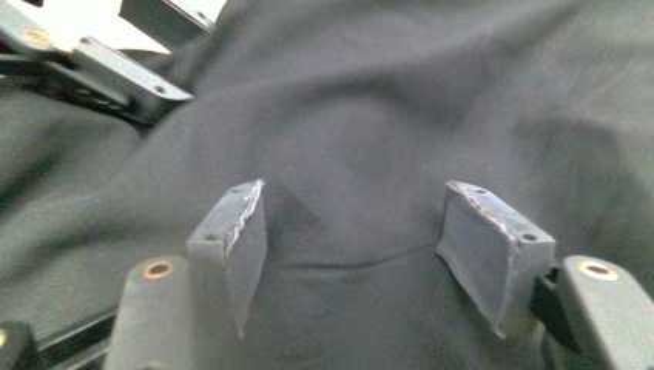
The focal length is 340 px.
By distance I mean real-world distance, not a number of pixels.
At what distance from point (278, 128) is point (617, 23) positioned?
0.178 m

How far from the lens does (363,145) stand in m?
0.131

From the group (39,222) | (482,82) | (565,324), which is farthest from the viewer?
(482,82)

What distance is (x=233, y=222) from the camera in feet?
0.235

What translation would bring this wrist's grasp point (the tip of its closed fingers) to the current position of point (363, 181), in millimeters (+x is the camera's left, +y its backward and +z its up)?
(-5, -12, 8)

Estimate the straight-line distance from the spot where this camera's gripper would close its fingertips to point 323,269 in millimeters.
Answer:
23

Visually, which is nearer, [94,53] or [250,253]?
[250,253]

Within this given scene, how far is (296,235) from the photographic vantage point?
111mm

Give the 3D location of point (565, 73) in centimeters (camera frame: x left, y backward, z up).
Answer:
(-10.8, -15.1, 5.1)

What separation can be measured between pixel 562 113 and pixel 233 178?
0.137 m

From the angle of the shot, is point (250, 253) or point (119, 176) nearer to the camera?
point (250, 253)

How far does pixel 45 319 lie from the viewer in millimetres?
94

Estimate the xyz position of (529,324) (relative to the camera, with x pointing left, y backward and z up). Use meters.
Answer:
(-0.043, -0.071, -0.030)

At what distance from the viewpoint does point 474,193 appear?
91 mm

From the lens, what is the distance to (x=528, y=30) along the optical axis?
158mm

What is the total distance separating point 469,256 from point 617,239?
61mm

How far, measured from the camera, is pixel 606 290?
0.057m

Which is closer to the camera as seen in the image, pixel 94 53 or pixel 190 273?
pixel 190 273

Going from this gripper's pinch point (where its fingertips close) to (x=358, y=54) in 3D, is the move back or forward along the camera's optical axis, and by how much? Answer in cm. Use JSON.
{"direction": "forward", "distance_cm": 3.3}

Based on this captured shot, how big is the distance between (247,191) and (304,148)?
0.045 meters

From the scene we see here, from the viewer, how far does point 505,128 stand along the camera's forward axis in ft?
0.465

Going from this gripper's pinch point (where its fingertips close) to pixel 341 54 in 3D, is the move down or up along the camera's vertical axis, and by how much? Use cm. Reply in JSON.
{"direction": "up", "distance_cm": 6.3}

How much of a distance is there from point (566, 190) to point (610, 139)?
0.078 feet

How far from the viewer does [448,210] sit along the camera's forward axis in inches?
3.91

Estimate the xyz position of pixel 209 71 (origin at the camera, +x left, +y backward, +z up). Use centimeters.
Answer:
(5.2, -14.8, 5.0)

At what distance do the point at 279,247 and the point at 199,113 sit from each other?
0.064 meters

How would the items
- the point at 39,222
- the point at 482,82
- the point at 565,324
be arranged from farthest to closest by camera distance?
1. the point at 482,82
2. the point at 39,222
3. the point at 565,324
